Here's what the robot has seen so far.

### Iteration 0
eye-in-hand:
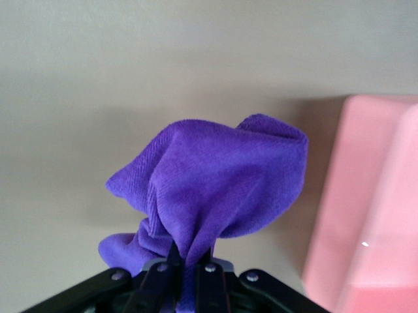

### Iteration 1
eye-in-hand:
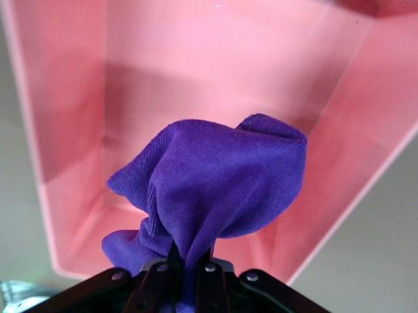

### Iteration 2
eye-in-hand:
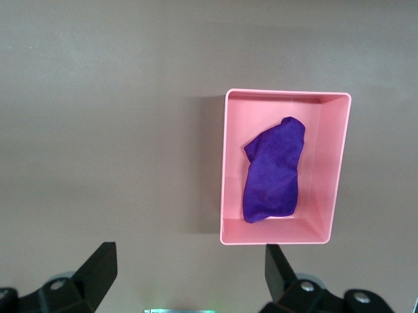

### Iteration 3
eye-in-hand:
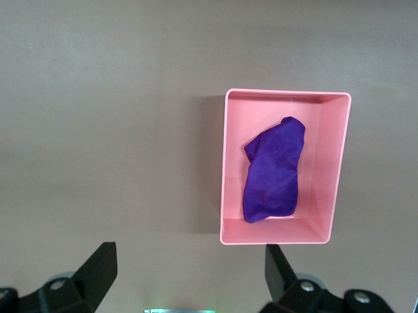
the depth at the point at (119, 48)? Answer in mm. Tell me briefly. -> I'd say 525 millimetres.
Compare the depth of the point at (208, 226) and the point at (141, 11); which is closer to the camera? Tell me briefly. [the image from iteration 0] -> It looks like the point at (208, 226) is nearer.
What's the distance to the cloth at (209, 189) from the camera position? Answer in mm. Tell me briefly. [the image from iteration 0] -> Close to 138 millimetres.
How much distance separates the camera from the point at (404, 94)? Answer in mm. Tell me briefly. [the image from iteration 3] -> About 581 millimetres.
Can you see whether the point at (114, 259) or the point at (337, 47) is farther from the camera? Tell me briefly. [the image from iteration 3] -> The point at (337, 47) is more distant.
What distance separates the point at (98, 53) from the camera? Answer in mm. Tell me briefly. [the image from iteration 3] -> Maybe 525 millimetres.
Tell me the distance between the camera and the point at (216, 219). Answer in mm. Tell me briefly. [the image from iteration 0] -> Depth: 135 millimetres.
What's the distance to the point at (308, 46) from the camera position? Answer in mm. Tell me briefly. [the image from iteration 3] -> It's 545 millimetres away.
